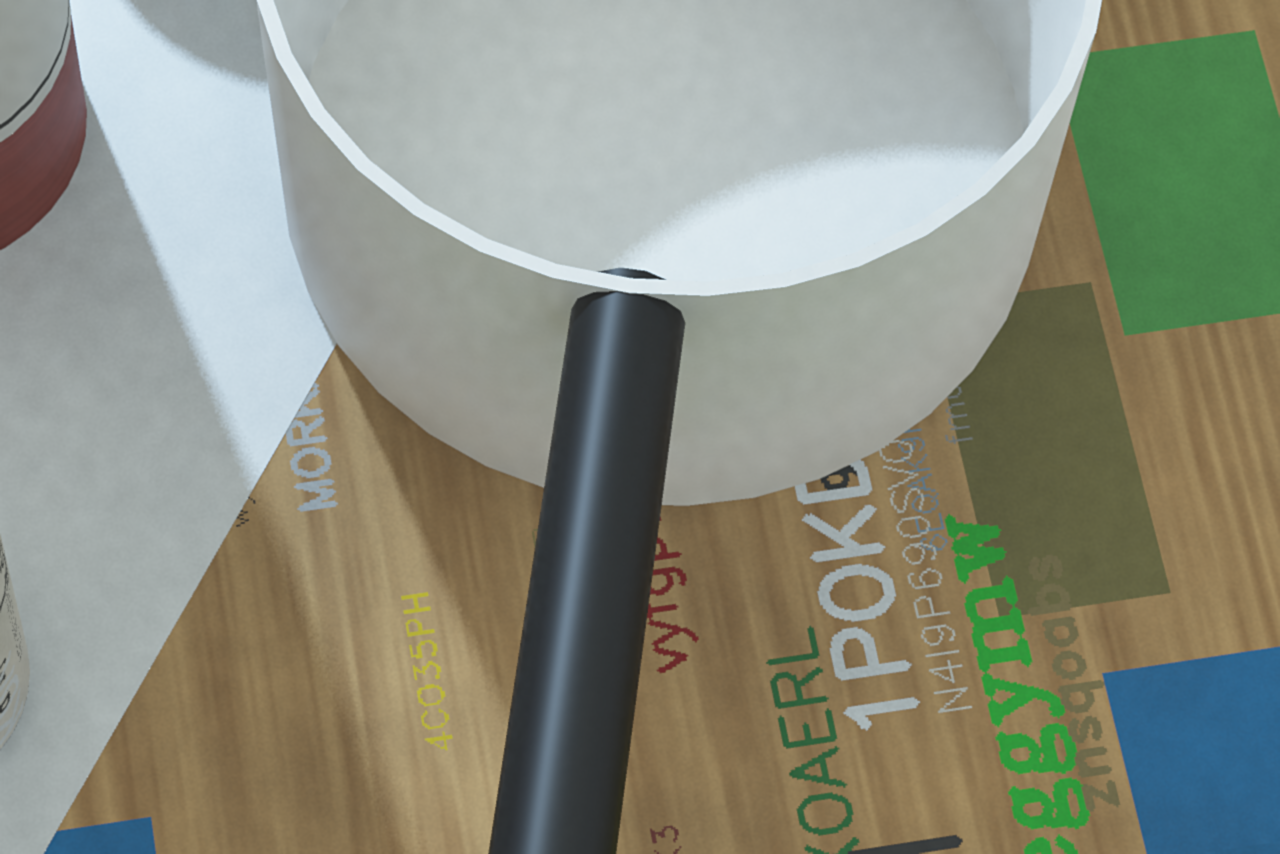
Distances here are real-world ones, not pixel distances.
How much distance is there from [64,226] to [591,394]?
17.4 centimetres

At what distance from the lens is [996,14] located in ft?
3.030

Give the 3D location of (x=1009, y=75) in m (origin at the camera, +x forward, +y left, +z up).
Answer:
(0.926, -0.081, 0.077)

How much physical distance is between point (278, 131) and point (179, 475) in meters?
0.077

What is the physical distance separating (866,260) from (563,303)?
0.058 metres

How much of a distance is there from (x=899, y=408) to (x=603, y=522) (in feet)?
0.427

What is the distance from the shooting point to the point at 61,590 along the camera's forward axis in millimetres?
867

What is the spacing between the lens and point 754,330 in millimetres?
812

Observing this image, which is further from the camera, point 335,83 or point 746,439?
point 335,83

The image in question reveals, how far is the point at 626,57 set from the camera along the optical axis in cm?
92.6

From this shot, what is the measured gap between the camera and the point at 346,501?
879 millimetres

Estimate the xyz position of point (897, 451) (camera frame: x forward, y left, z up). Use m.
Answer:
(0.889, -0.054, -0.005)

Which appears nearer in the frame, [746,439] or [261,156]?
[746,439]

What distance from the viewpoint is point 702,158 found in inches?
36.02

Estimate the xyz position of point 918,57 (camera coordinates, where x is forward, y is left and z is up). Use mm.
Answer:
(929, -61, 81)

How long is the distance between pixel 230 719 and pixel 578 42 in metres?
0.175

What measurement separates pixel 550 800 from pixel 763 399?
0.460 feet

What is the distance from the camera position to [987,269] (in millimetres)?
849

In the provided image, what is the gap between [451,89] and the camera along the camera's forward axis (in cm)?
92.1

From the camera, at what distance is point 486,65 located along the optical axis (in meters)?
0.924
